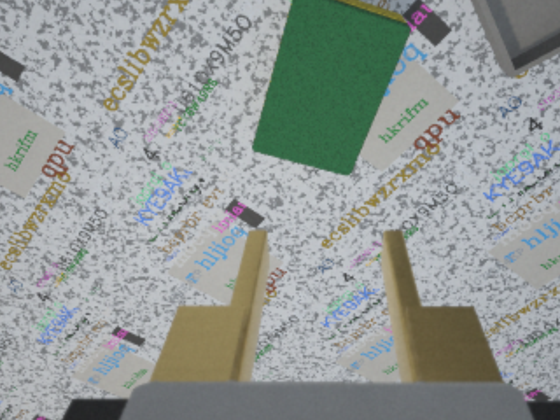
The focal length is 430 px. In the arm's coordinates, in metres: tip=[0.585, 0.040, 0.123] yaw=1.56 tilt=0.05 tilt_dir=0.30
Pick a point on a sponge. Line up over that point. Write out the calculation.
Sponge: pixel (328, 79)
Spot straight below the gripper: (321, 105)
Gap right in the picture ~ 0.004 m
Gap up in the picture ~ 0.015 m
Picture right, in the arm's axes = (cos(yaw), sin(yaw)) = (cos(1.56), sin(1.56)) = (0.011, 1.000)
Picture up, in the arm's axes = (-sin(yaw), cos(yaw)) = (-1.000, 0.011)
Move = gap right * picture right + gap up * picture up = 0.004 * (0.011, 1.000) + 0.015 * (-1.000, 0.011) = (-0.015, 0.004) m
Target = tip + move = (0.585, 0.040) + (-0.015, 0.004) = (0.570, 0.044) m
Distance to move = sqrt((-0.015)**2 + 0.004**2) = 0.016 m
Already lined up (within 0.02 m)? 0.016 < 0.02, so yes
